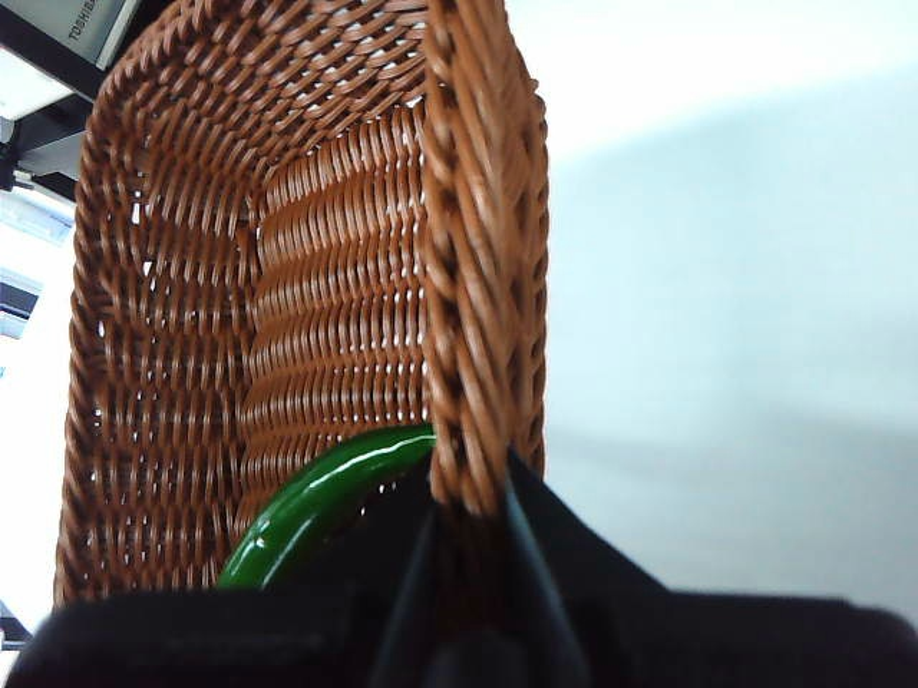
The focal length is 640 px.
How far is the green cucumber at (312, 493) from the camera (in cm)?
18.6
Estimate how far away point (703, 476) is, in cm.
27.9
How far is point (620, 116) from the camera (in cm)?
37.6
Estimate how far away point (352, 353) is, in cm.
22.7
